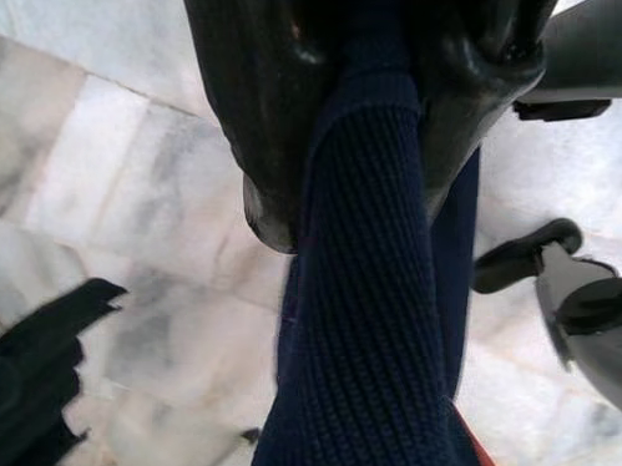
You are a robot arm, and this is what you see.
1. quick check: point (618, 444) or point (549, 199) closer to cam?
Point (549, 199).
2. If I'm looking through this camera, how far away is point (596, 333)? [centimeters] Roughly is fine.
42 centimeters.
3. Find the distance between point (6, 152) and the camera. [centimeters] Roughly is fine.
87 centimeters.
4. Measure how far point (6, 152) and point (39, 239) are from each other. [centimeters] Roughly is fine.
16 centimeters.
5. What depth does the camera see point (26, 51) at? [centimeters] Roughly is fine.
83 centimeters.
